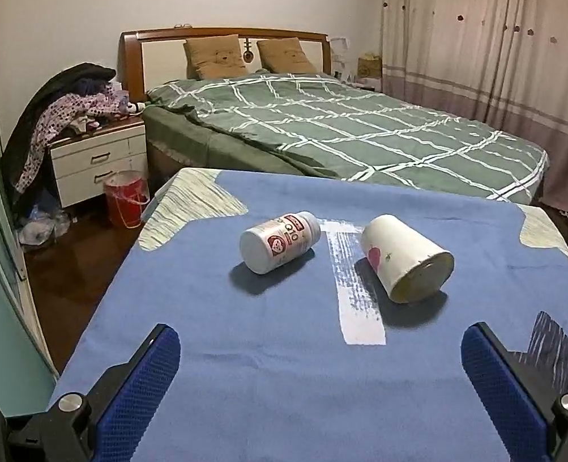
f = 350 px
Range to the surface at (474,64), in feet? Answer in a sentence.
I'd estimate 8.5 feet.
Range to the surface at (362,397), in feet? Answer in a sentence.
I'd estimate 0.8 feet.
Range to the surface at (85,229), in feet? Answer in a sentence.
I'd estimate 5.8 feet.
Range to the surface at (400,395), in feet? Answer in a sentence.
I'd estimate 0.8 feet.
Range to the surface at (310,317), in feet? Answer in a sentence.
I'd estimate 1.0 feet.
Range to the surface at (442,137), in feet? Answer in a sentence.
I'd estimate 5.4 feet.
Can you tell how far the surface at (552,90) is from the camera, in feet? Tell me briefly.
7.0 feet.
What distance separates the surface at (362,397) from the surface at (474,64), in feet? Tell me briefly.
About 10.9 feet apart.
